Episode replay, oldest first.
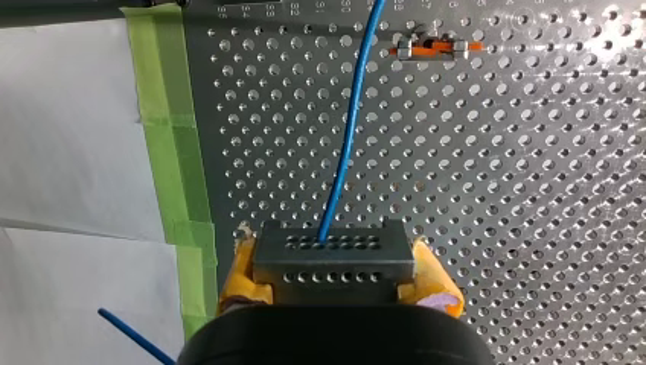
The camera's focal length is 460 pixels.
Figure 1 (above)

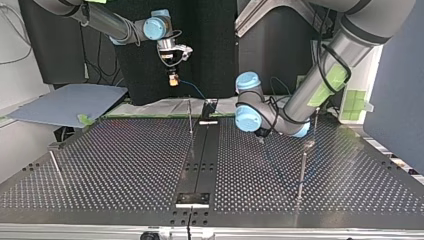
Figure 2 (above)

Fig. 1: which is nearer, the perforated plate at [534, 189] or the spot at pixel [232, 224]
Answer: perforated plate at [534, 189]
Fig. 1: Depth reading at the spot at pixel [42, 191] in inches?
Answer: 18.2
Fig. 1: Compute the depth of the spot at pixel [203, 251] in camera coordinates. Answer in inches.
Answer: 17.7
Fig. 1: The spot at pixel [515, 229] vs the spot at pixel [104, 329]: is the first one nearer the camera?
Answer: yep
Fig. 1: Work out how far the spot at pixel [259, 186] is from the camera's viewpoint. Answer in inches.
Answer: 16.4
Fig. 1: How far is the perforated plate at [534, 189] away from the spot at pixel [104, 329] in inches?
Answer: 18.5
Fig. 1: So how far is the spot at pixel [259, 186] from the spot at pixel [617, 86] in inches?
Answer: 11.7
